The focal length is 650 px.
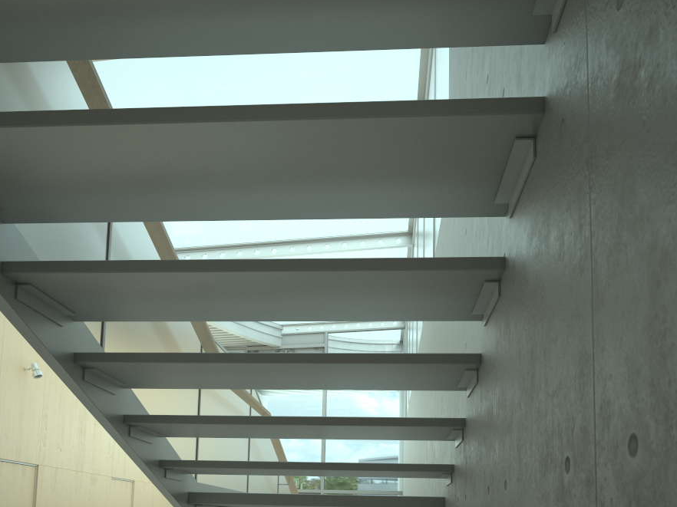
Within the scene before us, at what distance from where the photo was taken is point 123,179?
1857 mm

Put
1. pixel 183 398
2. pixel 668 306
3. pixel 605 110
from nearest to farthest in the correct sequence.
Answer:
pixel 668 306, pixel 605 110, pixel 183 398

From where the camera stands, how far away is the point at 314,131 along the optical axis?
5.37ft

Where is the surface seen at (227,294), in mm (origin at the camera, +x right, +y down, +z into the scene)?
(-362, 131, 2181)

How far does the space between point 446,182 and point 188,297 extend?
3.04 feet

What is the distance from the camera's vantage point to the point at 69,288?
217cm

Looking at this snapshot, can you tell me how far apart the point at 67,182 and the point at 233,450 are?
11.2ft

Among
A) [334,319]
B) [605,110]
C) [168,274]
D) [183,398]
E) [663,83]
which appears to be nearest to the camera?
[663,83]

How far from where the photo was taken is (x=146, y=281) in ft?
6.87

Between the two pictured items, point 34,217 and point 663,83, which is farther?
point 34,217

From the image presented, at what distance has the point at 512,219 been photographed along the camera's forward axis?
1.87 m

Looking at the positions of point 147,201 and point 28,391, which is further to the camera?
point 28,391

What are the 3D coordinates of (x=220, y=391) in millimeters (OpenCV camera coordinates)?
(-844, 957, 4592)

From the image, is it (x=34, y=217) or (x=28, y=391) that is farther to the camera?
(x=28, y=391)

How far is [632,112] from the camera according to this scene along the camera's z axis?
0.98 m

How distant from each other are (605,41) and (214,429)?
92.4 inches

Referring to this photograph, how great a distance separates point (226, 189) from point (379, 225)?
9.34 meters

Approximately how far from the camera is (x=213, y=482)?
14.0ft

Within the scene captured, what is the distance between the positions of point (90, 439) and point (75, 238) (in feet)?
24.8

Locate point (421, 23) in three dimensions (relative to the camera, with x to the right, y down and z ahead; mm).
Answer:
(174, -459, 1569)

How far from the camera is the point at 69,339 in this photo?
7.98 feet

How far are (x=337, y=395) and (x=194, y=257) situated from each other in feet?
18.7

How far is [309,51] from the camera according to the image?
165 centimetres
